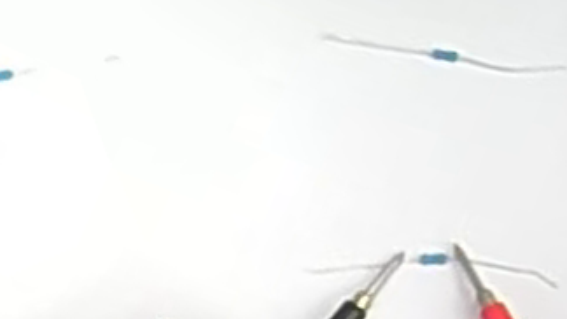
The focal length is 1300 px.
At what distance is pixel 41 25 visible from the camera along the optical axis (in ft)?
1.028

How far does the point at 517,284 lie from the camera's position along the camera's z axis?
0.953 ft

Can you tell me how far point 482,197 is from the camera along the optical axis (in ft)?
0.983

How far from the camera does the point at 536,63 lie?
310 millimetres

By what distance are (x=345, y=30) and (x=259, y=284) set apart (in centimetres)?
6.6

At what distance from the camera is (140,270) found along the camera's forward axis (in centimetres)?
29.5

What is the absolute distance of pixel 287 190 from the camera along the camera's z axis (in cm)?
30.2

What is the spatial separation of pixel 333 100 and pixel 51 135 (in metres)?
0.067

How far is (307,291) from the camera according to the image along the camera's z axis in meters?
0.293

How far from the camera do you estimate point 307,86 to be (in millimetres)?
309

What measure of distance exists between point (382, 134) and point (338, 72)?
1.8 centimetres

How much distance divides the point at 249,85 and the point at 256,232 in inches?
1.42

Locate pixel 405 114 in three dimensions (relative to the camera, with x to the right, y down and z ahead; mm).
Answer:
(29, -10, 308)

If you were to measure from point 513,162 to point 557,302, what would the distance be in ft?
0.113

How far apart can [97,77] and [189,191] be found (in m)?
0.036

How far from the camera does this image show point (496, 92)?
30.8 cm

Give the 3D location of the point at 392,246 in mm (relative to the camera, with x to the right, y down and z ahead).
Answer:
(25, 20, 297)

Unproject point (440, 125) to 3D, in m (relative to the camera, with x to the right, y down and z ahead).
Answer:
(0.037, -0.008, 0.306)
